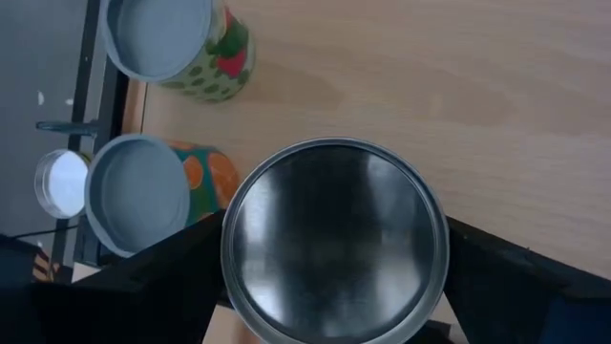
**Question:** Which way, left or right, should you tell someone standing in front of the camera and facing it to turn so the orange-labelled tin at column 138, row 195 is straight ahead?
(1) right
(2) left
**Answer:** (1) right

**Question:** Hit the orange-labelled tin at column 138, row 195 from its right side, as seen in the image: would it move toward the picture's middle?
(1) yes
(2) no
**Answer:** (2) no

